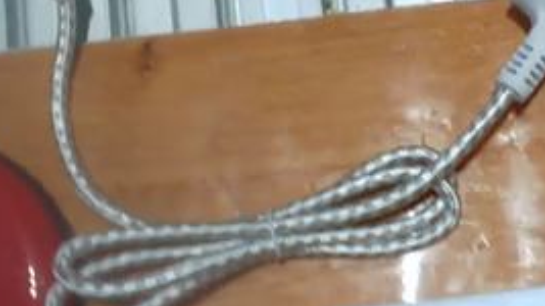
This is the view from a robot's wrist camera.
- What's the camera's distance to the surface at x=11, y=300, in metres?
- Maybe 0.361 m.
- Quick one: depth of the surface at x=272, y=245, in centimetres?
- Looks like 35.8 cm.
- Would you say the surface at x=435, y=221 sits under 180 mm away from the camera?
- Nope
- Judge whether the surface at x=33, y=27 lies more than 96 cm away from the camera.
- Nope
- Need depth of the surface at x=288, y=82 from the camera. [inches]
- It's roughly 15.2 in from the lens.
